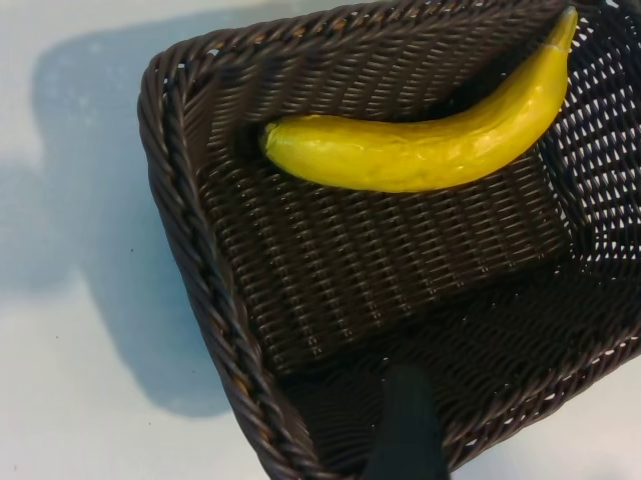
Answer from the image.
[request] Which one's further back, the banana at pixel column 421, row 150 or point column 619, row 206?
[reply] point column 619, row 206
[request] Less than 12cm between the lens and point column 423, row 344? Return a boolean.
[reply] false
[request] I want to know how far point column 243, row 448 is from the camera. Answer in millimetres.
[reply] 268mm
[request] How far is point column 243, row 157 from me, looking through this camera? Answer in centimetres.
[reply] 26.2cm
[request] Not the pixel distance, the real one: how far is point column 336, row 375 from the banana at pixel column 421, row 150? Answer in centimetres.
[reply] 11.9cm
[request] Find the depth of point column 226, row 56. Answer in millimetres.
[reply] 192mm
